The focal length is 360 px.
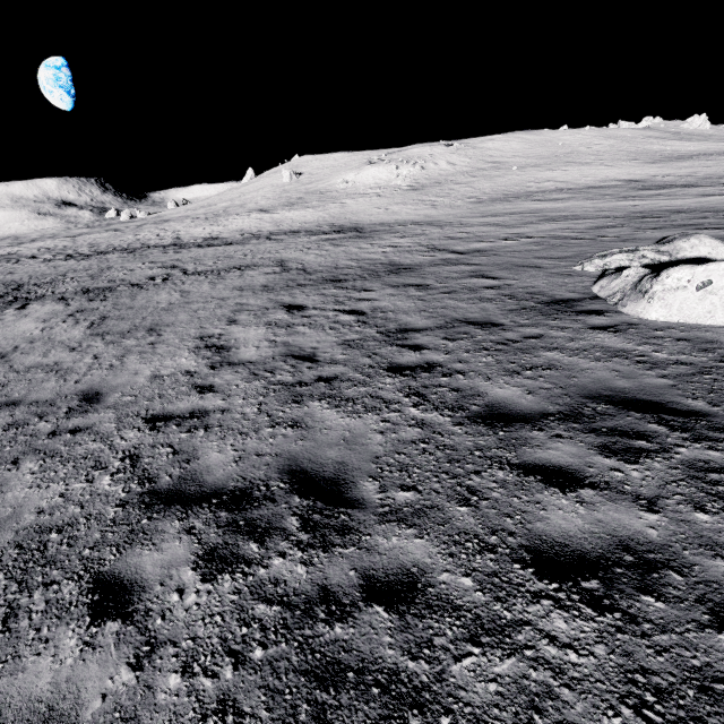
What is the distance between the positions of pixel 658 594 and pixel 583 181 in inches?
1743

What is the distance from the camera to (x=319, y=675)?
7.47ft

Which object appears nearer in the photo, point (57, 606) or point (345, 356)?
point (57, 606)

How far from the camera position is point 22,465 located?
518 cm

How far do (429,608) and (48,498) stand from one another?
15.4ft

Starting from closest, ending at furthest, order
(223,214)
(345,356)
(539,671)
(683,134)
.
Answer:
(539,671) → (345,356) → (223,214) → (683,134)

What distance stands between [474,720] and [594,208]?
29.7 metres

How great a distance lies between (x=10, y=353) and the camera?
10.2 meters

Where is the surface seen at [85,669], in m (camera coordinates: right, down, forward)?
(-1.92, 2.13, 2.52)

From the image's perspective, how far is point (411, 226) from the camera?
2627 cm

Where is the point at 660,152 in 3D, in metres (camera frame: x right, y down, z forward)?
(37.67, -26.52, 45.75)

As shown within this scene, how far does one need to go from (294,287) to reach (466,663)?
1264cm

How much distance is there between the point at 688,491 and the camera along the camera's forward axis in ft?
10.5

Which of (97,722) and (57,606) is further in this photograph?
(57,606)

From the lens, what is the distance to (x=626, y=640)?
2.21 meters

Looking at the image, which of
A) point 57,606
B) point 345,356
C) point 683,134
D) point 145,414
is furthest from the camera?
point 683,134

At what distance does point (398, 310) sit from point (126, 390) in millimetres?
6543

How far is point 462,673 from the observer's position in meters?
2.18

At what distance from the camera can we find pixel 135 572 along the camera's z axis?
322 centimetres

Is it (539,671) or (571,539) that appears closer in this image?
(539,671)

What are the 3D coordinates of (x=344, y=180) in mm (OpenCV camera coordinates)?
(-2558, -26489, 52812)

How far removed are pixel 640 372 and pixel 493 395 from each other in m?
2.21

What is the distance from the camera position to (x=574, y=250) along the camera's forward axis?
14008 millimetres
